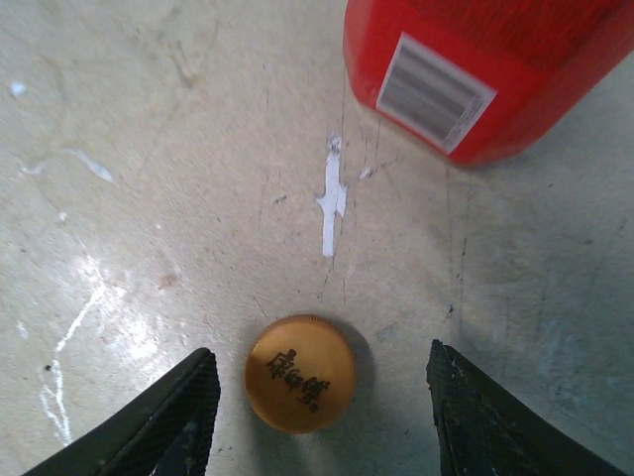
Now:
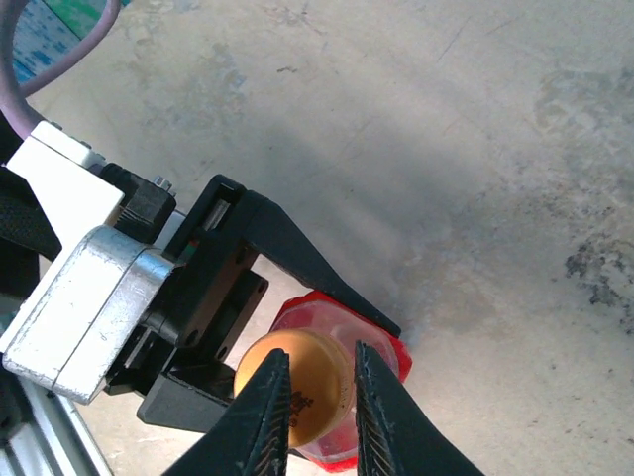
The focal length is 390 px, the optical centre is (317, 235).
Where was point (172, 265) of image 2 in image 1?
out of view
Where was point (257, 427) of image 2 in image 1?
on the gripper
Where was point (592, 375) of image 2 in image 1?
out of view
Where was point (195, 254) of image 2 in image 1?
out of view
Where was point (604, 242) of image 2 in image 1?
out of view
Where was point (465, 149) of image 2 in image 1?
out of view
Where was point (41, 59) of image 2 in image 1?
out of view
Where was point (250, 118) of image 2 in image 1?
out of view
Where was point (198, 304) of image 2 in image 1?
moved
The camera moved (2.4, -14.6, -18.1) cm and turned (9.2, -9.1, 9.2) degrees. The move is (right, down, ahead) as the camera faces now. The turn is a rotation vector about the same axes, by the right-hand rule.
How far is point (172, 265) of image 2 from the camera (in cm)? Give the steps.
Same point in image 1: out of view, so can't triangulate
Estimated depth ≈ 10.9 cm
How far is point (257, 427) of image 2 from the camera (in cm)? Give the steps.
Same point in image 1: it moves with the camera, so can't triangulate
Estimated depth ≈ 6.0 cm
